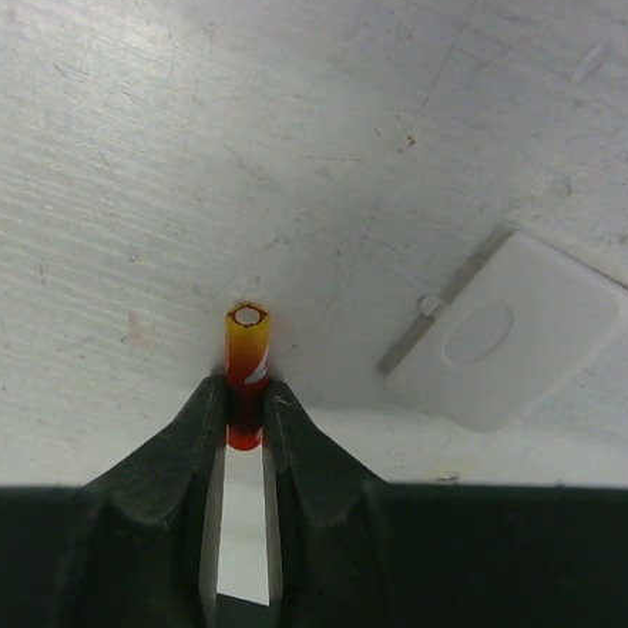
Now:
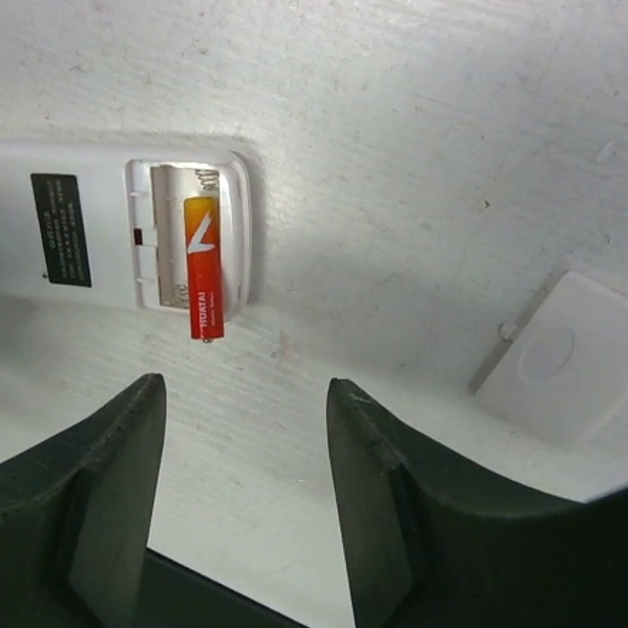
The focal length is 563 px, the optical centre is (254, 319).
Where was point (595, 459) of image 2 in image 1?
[517, 433]
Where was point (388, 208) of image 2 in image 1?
[266, 146]
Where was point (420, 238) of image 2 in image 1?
[315, 189]
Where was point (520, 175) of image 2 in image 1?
[461, 98]
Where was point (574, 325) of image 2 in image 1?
[513, 299]
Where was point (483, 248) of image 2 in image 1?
[402, 202]
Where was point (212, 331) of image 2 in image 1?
moved
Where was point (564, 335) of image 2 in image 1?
[500, 311]
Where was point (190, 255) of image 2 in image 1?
moved
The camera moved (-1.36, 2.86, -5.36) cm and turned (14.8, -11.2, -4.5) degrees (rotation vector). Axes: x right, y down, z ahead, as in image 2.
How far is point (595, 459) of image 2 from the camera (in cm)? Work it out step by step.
In image 1: (517, 433)
Lens distortion: small
With the camera's turn undone = (517, 433) rotated by (-14.8, 11.2, 4.5) degrees = (687, 656)
Disparity in y = 656 - 459 = 197 px
Pixels from centre = 656 - 319 = 337 px
Depth = (focal length × move down - pixels from centre × move ahead) / disparity = (563 × 2.86 - 337 × (-5.36)) / 197 = (1610.18 - (-1806.32)) / 197 = 3416.5 / 197 = 17.3 cm
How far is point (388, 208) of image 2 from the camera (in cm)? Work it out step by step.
In image 1: (266, 146)
Lens distortion: small
With the camera's turn undone = (266, 146) rotated by (-14.8, 11.2, 4.5) degrees = (383, 300)
Disparity in y = 300 - 208 = 92 px
Pixels from centre = 300 - 319 = -19 px
Depth = (focal length × move down - pixels from centre × move ahead) / disparity = (563 × 2.86 - (-19) × (-5.36)) / 92 = (1610.18 - 101.84) / 92 = 1508.34 / 92 = 16.4 cm
